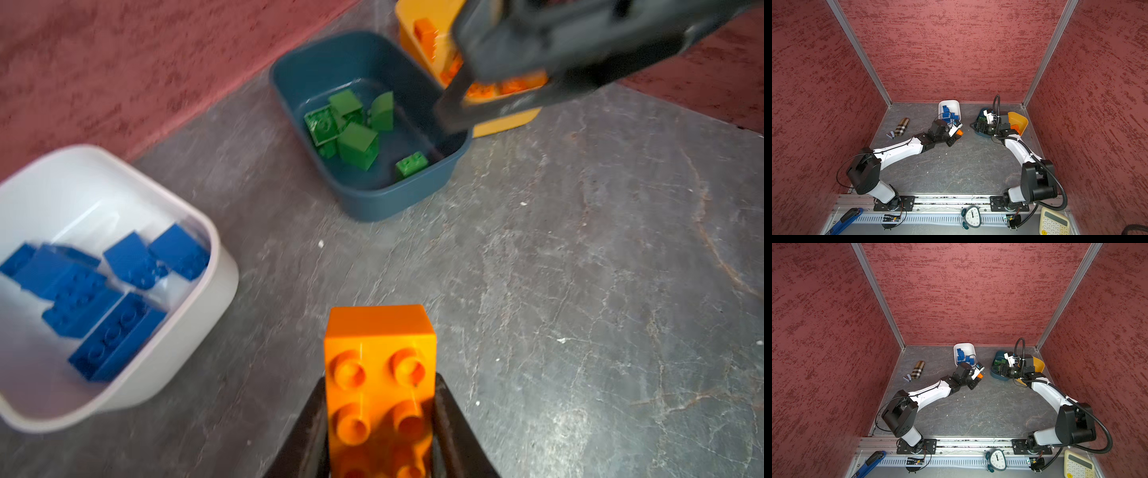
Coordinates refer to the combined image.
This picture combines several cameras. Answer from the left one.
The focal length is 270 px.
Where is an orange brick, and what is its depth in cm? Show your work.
Location: (380, 364)
Edges: (326, 392), (434, 392)
Size in pixels = 434 - 326 = 108 px
True size ≈ 3.1 cm
Distance = focal length * true size / size in pixels = 270 * 3.1 / 108 = 7.8 cm
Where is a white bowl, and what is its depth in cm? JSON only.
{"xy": [185, 342], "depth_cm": 22.2}
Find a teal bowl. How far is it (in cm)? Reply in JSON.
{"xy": [372, 202], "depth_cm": 25.4}
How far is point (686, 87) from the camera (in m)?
0.411
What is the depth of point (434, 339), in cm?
7.6
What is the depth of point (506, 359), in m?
0.237
